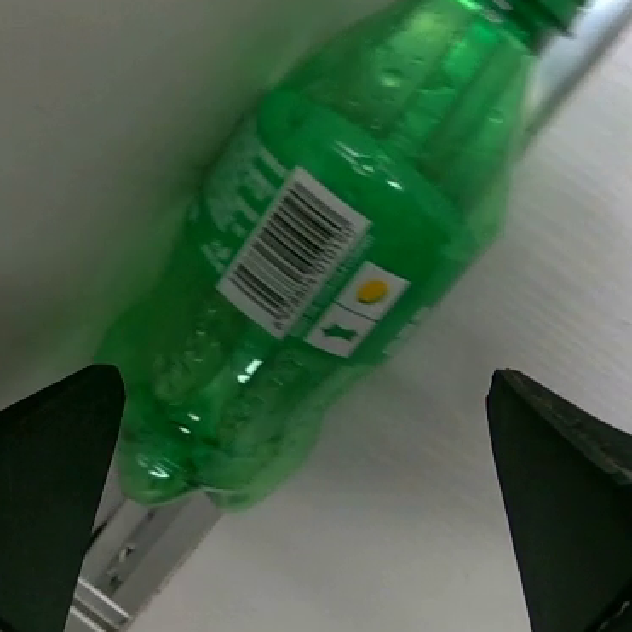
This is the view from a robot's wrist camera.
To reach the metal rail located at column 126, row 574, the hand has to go left.
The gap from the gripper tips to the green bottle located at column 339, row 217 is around 4.3 centimetres.
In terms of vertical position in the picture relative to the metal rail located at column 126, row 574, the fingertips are further up.
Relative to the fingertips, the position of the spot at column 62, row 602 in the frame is lower.
